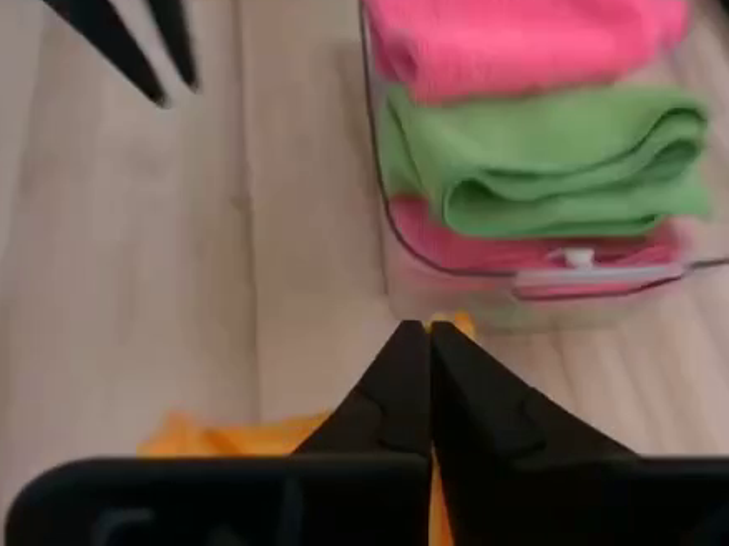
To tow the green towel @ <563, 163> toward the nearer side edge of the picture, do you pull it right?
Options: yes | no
yes
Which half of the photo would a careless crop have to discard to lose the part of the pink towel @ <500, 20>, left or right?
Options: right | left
right
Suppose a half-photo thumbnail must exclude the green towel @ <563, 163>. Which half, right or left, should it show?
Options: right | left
left
